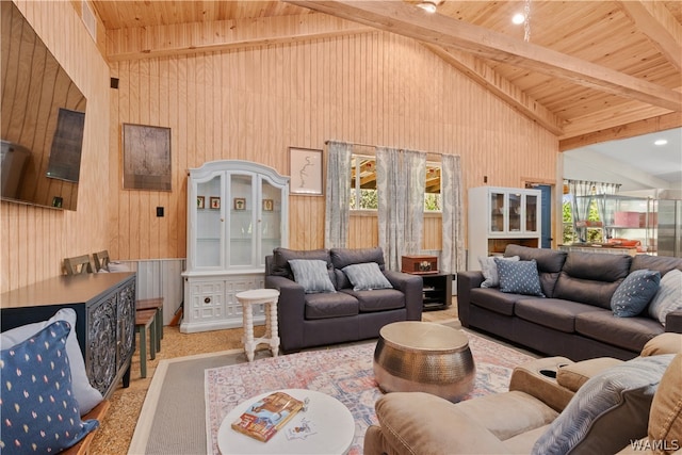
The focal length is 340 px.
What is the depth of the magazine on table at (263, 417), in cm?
141.6
